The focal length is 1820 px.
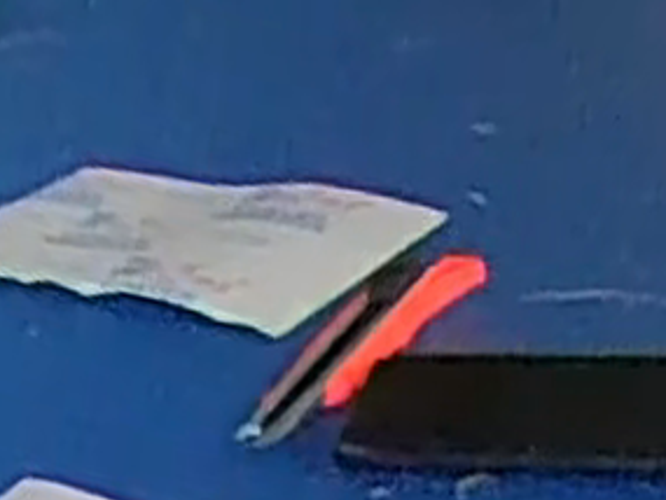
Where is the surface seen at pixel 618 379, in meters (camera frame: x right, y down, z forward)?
(0.106, 0.048, 0.684)

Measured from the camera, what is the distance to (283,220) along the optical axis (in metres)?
0.878

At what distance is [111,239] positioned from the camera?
0.890 m

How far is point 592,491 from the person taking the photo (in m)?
0.606

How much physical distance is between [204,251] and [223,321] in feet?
0.234

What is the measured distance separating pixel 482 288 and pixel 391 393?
109 mm

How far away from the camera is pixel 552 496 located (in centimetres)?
60.8

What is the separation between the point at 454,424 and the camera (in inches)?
27.22

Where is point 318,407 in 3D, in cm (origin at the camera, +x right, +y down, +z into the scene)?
(-0.5, 6.1, 70.3)

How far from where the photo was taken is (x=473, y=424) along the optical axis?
0.691 m

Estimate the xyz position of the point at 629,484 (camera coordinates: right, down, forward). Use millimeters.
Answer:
(98, 78, 608)

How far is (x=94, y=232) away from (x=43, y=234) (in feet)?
0.086

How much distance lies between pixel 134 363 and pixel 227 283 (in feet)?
0.199

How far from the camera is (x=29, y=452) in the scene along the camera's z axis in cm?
78.6

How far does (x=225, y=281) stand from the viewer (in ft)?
2.677

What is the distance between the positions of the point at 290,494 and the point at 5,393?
226mm

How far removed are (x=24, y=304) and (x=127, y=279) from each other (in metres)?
0.054

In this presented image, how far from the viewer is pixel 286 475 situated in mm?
634
